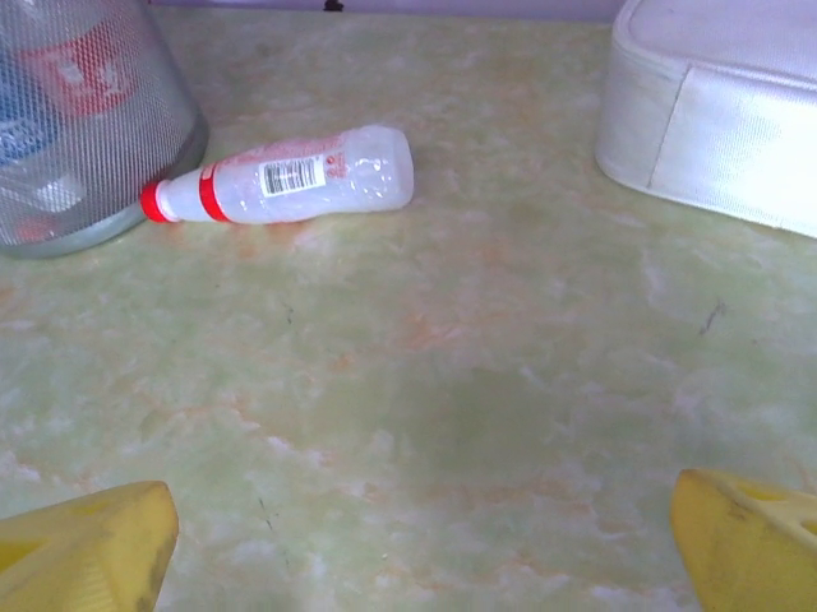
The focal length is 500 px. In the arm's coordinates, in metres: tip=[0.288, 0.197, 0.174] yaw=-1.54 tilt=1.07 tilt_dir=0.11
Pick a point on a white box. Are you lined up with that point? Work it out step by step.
White box: at (707, 124)
Where the gripper would land if lowered vertically: (476, 595)
Error right in the image ≈ 0.150 m
Error up in the image ≈ 0.213 m
Image right, in the arm's axes = (cos(yaw), sin(yaw)) = (cos(-1.54), sin(-1.54)) = (0.031, -1.000)
Image up, in the arm's axes = (-sin(yaw), cos(yaw)) = (1.000, 0.031)
Move = error right * image right + error up * image up = 0.150 * (0.031, -1.000) + 0.213 * (1.000, 0.031) = (0.218, -0.143) m
Goal = tip + move = (0.288, 0.197) + (0.218, -0.143) = (0.506, 0.054) m
Length of the move = sqrt(0.218^2 + (-0.143)^2) = 0.261 m
Lined up (within 0.02 m)? 0.261 >= 0.02, so no
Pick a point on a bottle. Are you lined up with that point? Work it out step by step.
Bottle: at (355, 171)
Where the gripper would land if lowered vertically: (476, 595)
Error right in the image ≈ -0.053 m
Error up in the image ≈ 0.230 m
Image right, in the arm's axes = (cos(yaw), sin(yaw)) = (cos(-1.54), sin(-1.54)) = (0.031, -1.000)
Image up, in the arm's axes = (-sin(yaw), cos(yaw)) = (1.000, 0.031)
Move = error right * image right + error up * image up = -0.053 * (0.031, -1.000) + 0.230 * (1.000, 0.031) = (0.228, 0.060) m
Goal = tip + move = (0.288, 0.197) + (0.228, 0.060) = (0.516, 0.257) m
Length of the move = sqrt(0.228^2 + 0.060^2) = 0.236 m
Lined up (within 0.02 m)? 0.236 >= 0.02, so no
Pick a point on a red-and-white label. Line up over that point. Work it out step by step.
Red-and-white label: at (83, 73)
Where the gripper would land if lowered vertically: (476, 595)
Error right in the image ≈ -0.222 m
Error up in the image ≈ 0.289 m
Image right, in the arm's axes = (cos(yaw), sin(yaw)) = (cos(-1.54), sin(-1.54)) = (0.031, -1.000)
Image up, in the arm's axes = (-sin(yaw), cos(yaw)) = (1.000, 0.031)
Move = error right * image right + error up * image up = -0.222 * (0.031, -1.000) + 0.289 * (1.000, 0.031) = (0.282, 0.231) m
Goal = tip + move = (0.288, 0.197) + (0.282, 0.231) = (0.570, 0.428) m
Length of the move = sqrt(0.282^2 + 0.231^2) = 0.365 m
Lined up to begin with (within 0.02 m)? 0.365 >= 0.02, so no
